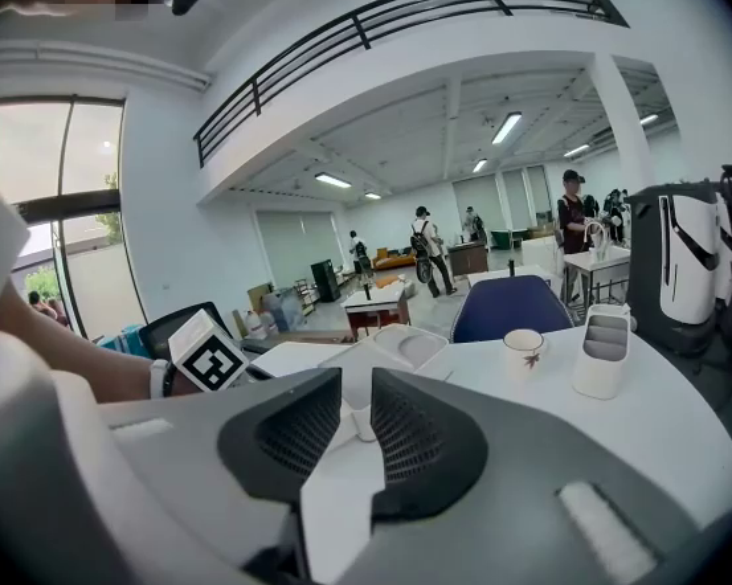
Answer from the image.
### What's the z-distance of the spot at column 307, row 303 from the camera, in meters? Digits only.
4.40

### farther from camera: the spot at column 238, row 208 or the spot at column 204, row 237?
spot at column 238, row 208

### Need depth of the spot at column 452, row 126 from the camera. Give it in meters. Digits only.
2.09

